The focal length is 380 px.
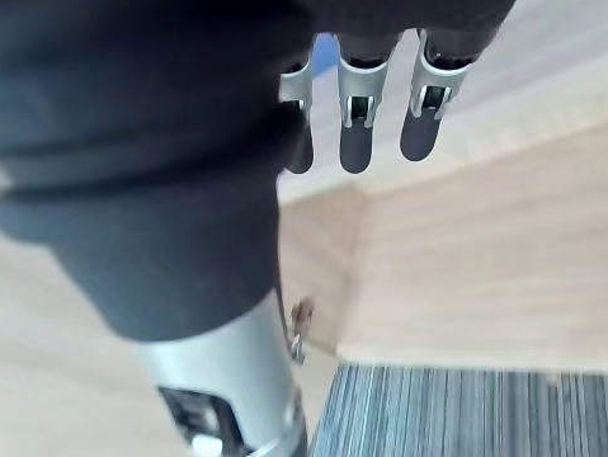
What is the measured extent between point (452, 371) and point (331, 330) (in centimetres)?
20.4

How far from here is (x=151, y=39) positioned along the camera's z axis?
0.044 m

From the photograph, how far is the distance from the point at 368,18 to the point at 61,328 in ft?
1.506

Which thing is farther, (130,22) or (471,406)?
(471,406)

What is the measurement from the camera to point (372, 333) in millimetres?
653

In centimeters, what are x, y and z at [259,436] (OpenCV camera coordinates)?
(-0.9, 4.1, 7.3)

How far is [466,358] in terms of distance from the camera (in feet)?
1.718

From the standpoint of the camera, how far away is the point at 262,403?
0.224 ft

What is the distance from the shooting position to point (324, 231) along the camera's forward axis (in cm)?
68.2

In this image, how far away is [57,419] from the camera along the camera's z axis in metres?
0.401

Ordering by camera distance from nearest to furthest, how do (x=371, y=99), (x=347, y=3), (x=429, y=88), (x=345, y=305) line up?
(x=347, y=3)
(x=429, y=88)
(x=371, y=99)
(x=345, y=305)

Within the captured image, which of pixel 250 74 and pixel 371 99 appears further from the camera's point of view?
pixel 371 99

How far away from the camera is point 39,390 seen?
0.394 meters

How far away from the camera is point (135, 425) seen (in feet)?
1.474

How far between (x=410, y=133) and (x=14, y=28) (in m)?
0.146

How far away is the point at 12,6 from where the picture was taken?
3.8 centimetres

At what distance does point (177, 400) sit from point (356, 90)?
0.420ft

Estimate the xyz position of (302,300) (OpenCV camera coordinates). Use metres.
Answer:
(-0.003, 0.119, 0.631)

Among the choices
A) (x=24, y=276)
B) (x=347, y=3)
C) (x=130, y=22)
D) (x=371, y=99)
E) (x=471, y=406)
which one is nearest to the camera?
(x=130, y=22)

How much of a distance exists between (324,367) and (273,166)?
2.076 feet

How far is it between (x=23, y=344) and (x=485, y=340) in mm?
551

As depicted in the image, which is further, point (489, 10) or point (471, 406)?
point (471, 406)

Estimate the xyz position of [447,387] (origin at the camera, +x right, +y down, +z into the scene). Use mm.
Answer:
(220, 245, 576)
